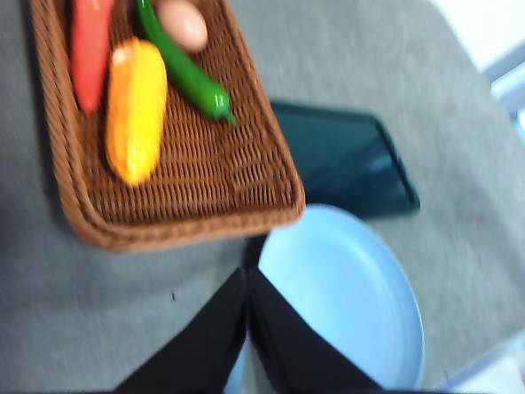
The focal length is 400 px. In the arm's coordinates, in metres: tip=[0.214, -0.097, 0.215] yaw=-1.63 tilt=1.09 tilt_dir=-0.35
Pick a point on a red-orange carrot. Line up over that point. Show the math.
Red-orange carrot: pixel (91, 30)
Spot straight below the gripper: (99, 392)
Gap right in the picture ≈ -0.078 m
Gap up in the picture ≈ 0.250 m
Picture right, in the arm's axes = (cos(yaw), sin(yaw)) = (cos(-1.63), sin(-1.63)) = (-0.059, -0.998)
Picture up, in the arm's axes = (-sin(yaw), cos(yaw)) = (0.998, -0.059)
Move = gap right × picture right + gap up × picture up = -0.078 × (-0.059, -0.998) + 0.250 × (0.998, -0.059) = (0.254, 0.063) m
New position = tip + move = (0.214, -0.097) + (0.254, 0.063) = (0.468, -0.034) m
Length of the move = √(0.254² + 0.063²) = 0.262 m
Already lined up (within 0.02 m)? 0.262 ≥ 0.02, so no
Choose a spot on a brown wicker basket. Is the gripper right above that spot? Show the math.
Brown wicker basket: pixel (251, 190)
Spot straight below the gripper: (99, 392)
Gap right in the picture ≈ 0.091 m
Gap up in the picture ≈ 0.169 m
Picture right, in the arm's axes = (cos(yaw), sin(yaw)) = (cos(-1.63), sin(-1.63)) = (-0.059, -0.998)
Picture up, in the arm's axes = (-sin(yaw), cos(yaw)) = (0.998, -0.059)
Move = gap right × picture right + gap up × picture up = 0.091 × (-0.059, -0.998) + 0.169 × (0.998, -0.059) = (0.163, -0.101) m
New position = tip + move = (0.214, -0.097) + (0.163, -0.101) = (0.377, -0.198) m
Length of the move = √(0.163² + (-0.101)²) = 0.192 m
Lined up (within 0.02 m)? 0.192 ≥ 0.02, so no
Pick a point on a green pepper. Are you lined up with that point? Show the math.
Green pepper: pixel (184, 71)
Spot straight below the gripper: (99, 392)
Gap right in the picture ≈ 0.007 m
Gap up in the picture ≈ 0.267 m
Picture right, in the arm's axes = (cos(yaw), sin(yaw)) = (cos(-1.63), sin(-1.63)) = (-0.059, -0.998)
Picture up, in the arm's axes = (-sin(yaw), cos(yaw)) = (0.998, -0.059)
Move = gap right × picture right + gap up × picture up = 0.007 × (-0.059, -0.998) + 0.267 × (0.998, -0.059) = (0.266, -0.023) m
New position = tip + move = (0.214, -0.097) + (0.266, -0.023) = (0.480, -0.120) m
Length of the move = √(0.266² + (-0.023)²) = 0.267 m
Lined up (within 0.02 m)? 0.267 ≥ 0.02, so no
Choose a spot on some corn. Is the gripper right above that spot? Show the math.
Corn: pixel (136, 108)
Spot straight below the gripper: (99, 392)
Gap right in the picture ≈ -0.030 m (measured in the arm's xy plane; from this camera angle, the point appears right of the landing spot)
Gap up in the picture ≈ 0.179 m
Picture right, in the arm's axes = (cos(yaw), sin(yaw)) = (cos(-1.63), sin(-1.63)) = (-0.059, -0.998)
Picture up, in the arm's axes = (-sin(yaw), cos(yaw)) = (0.998, -0.059)
Move = gap right × picture right + gap up × picture up = -0.030 × (-0.059, -0.998) + 0.179 × (0.998, -0.059) = (0.180, 0.019) m
New position = tip + move = (0.214, -0.097) + (0.180, 0.019) = (0.394, -0.078) m
Length of the move = √(0.180² + 0.019²) = 0.181 m
Lined up (within 0.02 m)? 0.181 ≥ 0.02, so no
